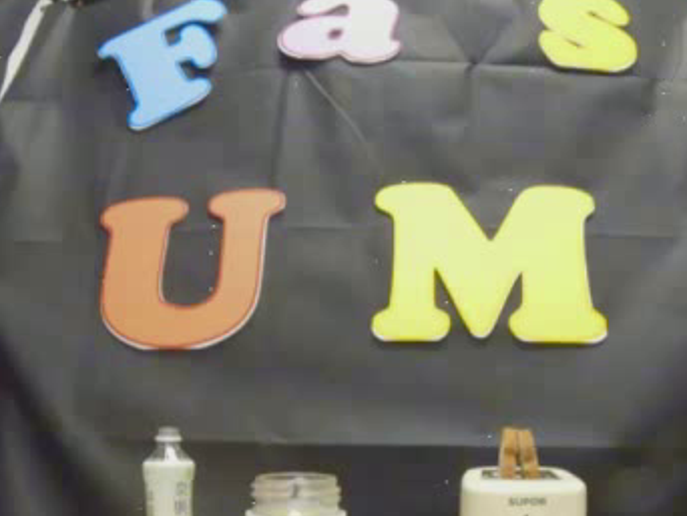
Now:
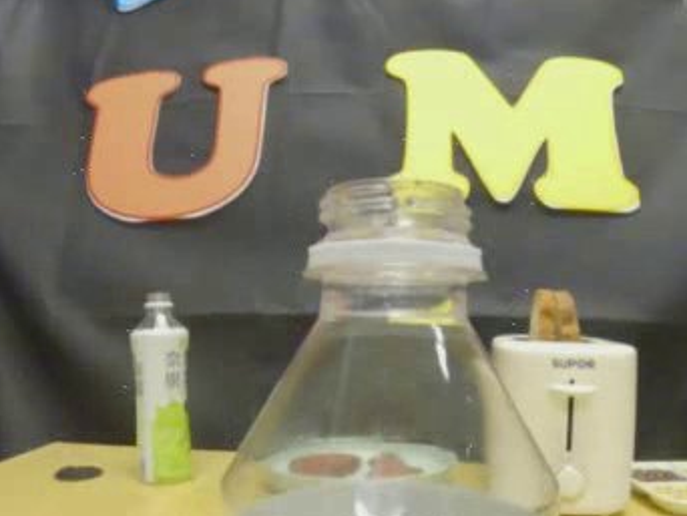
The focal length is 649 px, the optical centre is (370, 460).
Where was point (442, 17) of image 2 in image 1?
[428, 146]
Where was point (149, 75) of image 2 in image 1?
[159, 201]
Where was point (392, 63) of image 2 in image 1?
[381, 196]
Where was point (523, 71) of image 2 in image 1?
[501, 202]
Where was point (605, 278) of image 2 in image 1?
[573, 406]
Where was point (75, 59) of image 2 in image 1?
[90, 177]
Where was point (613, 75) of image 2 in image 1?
[585, 202]
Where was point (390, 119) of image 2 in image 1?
[378, 255]
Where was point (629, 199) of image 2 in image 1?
[597, 330]
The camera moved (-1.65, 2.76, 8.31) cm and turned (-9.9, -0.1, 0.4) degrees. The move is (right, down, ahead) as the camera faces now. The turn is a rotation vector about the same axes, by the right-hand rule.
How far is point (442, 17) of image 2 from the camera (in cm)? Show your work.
Match in image 1: (428, 146)
Lens distortion: too large to triangulate
Depth ≈ 70.2 cm
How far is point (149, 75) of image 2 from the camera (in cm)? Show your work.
Match in image 1: (159, 201)
Lens distortion: too large to triangulate
Depth ≈ 74.9 cm
